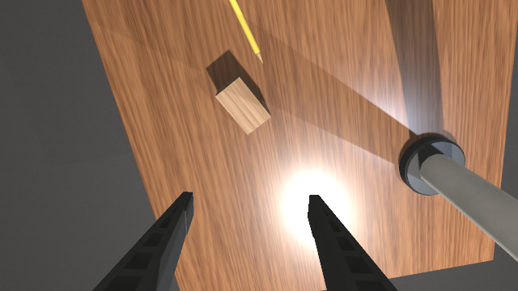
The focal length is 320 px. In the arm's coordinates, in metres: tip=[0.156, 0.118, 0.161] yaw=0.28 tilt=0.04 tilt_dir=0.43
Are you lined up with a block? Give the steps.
Block: at (243, 103)
Where the gripper would land: (245, 96)
Gap right in the picture ≈ -0.002 m
Gap up in the picture ≈ -0.009 m
Picture right, in the arm's axes = (cos(yaw), sin(yaw)) = (cos(0.28), sin(0.28)) = (0.961, 0.276)
Picture up, in the arm's axes = (-sin(yaw), cos(yaw)) = (-0.276, 0.961)
Move = gap right * picture right + gap up * picture up = -0.002 * (0.961, 0.276) + (-0.009) * (-0.276, 0.961) = (0.001, -0.009) m
New position = tip + move = (0.156, 0.118) + (0.001, -0.009) = (0.157, 0.109) m
Length of the move = sqrt(0.001^2 + (-0.009)^2) = 0.009 m
Lined up (within 0.02 m)? 0.009 < 0.02, so yes
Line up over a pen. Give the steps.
Pen: at (246, 28)
Where the gripper would land: (245, 96)
Gap right in the picture ≈ 0.001 m
Gap up in the picture ≈ 0.079 m
Picture right, in the arm's axes = (cos(yaw), sin(yaw)) = (cos(0.28), sin(0.28)) = (0.961, 0.276)
Picture up, in the arm's axes = (-sin(yaw), cos(yaw)) = (-0.276, 0.961)
Move = gap right * picture right + gap up * picture up = 0.001 * (0.961, 0.276) + 0.079 * (-0.276, 0.961) = (-0.021, 0.076) m
New position = tip + move = (0.156, 0.118) + (-0.021, 0.076) = (0.135, 0.194) m
Length of the move = sqrt((-0.021)^2 + 0.076^2) = 0.079 m
Already lined up (within 0.02 m)? 0.079 >= 0.02, so no
